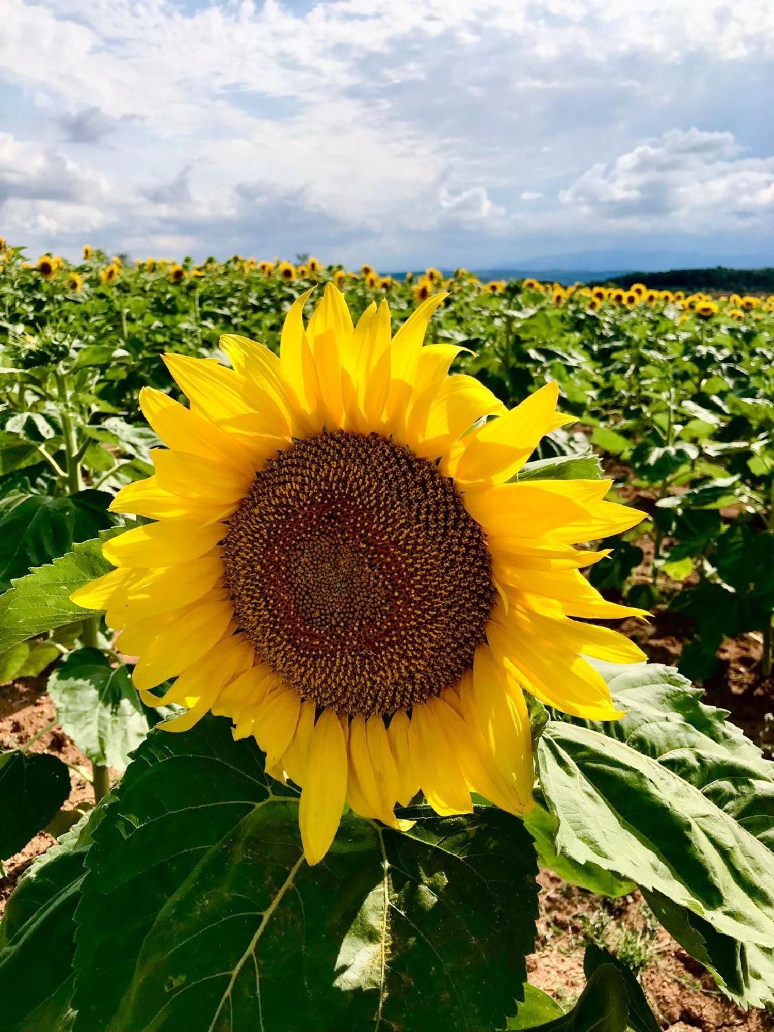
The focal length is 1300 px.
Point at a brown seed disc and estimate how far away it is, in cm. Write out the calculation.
Location: (358, 573)
Opposite edges: (284, 451), (432, 694)
Size in pixels = √((432 − 284)² + (694 − 451)²) = 285 px
True size ≈ 14.1 cm
Depth = focal length × true size ÷ size in pixels = 1300 × 14.1 ÷ 285 = 64.3 cm
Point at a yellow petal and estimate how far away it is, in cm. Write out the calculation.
Location: (323, 787)
Opposite edges: (312, 864), (331, 711)
Size in pixels = √((331 − 312)² + (864 − 711)²) = 154 px
True size ≈ 7.6 cm
Depth = focal length × true size ÷ size in pixels = 1300 × 7.6 ÷ 154 = 64.2 cm
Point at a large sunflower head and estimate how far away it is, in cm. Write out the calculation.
Location: (362, 565)
Opposite edges: (168, 355), (531, 784)
Size in pixels = √((531 − 168)² + (784 − 355)²) = 562 px
True size ≈ 27.3 cm
Depth = focal length × true size ÷ size in pixels = 1300 × 27.3 ÷ 562 = 63.1 cm
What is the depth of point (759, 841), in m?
0.624
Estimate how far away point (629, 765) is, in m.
0.624
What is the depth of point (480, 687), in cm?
62.7
